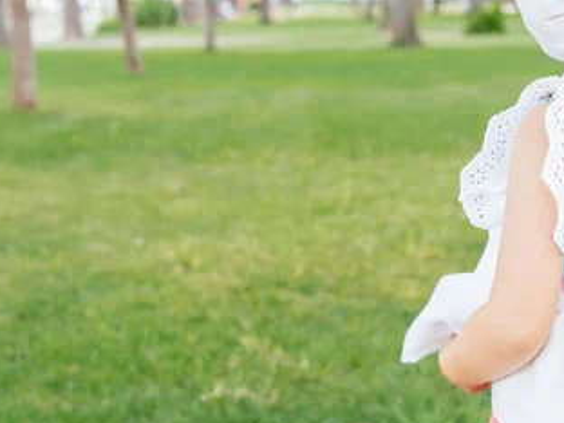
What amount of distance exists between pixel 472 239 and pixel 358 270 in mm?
1039

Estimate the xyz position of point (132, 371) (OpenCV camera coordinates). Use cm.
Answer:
(-59, 64, 470)

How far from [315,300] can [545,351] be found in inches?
157

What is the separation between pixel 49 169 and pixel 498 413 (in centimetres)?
839

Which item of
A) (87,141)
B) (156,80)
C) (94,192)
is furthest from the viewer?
(156,80)

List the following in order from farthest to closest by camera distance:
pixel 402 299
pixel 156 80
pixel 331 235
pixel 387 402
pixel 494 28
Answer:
pixel 494 28 > pixel 156 80 > pixel 331 235 > pixel 402 299 > pixel 387 402

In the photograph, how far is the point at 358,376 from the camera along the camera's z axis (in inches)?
180

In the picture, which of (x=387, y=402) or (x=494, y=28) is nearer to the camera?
(x=387, y=402)

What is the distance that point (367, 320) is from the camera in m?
5.23

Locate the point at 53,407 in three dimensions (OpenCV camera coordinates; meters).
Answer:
(-0.84, 0.72, 4.37)

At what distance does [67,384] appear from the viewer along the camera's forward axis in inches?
181

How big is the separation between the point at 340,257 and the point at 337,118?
633 centimetres

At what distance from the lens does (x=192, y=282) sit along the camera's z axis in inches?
235

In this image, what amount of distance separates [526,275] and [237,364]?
11.0 feet

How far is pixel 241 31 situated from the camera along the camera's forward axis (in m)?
44.3

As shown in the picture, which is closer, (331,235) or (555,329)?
(555,329)

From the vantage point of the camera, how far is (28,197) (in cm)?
845

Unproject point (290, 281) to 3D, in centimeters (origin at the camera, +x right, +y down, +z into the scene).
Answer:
(4, 36, 595)

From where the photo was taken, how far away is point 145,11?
49449 mm

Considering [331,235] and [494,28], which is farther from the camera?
[494,28]

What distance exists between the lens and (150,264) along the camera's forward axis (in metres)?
6.40

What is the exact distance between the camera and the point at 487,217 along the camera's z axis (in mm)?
1672

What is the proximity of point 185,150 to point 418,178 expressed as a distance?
257 centimetres
